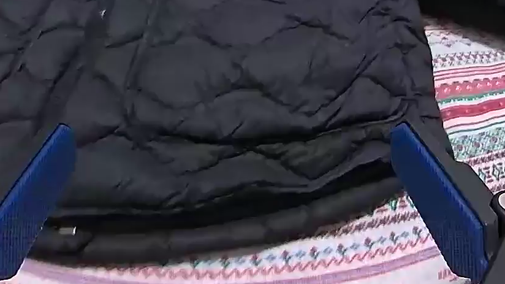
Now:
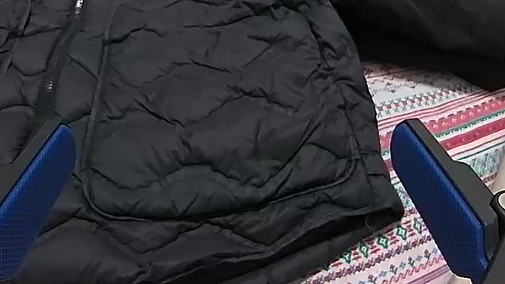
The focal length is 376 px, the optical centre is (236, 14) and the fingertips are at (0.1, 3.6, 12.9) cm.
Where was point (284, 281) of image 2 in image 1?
[326, 222]
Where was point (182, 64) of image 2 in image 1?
out of view
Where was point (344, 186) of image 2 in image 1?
[396, 125]
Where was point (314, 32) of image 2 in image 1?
out of view
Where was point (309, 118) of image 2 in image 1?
[365, 51]
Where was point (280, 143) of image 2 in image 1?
[335, 72]
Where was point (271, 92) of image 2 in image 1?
[328, 23]
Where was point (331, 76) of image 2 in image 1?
[388, 15]
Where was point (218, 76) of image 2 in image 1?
[275, 8]
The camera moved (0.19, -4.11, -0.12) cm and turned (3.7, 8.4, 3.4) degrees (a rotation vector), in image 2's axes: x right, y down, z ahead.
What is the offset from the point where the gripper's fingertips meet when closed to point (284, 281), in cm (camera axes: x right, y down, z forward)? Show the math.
Match in image 1: (326, 222)
Lens distortion: too large to triangulate
Depth ≈ 21.8 cm
Right of the camera ≈ 3.4 cm
Down from the camera ≈ 19.0 cm
Offset = (right, down, depth) - fingertips = (3.4, 19.0, 21.8) - (0.1, 3.6, 12.9) = (3.3, 15.4, 8.9) cm
Between the fingers? no
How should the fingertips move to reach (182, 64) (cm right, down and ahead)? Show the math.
Match in image 1: out of view, so can't triangulate
Depth ≈ 35.1 cm
Right of the camera = (x - centre x) * depth / focal length = (182 - 236) * 35.1 / 376 = -5.0 cm
Down from the camera = (y - centre y) * depth / focal length = (64 - 14) * 35.1 / 376 = 4.7 cm
Offset = (right, down, depth) - fingertips = (-5.0, 4.7, 35.1) - (0.1, 3.6, 12.9) = (-5.1, 1.1, 22.2) cm
Between the fingers? no
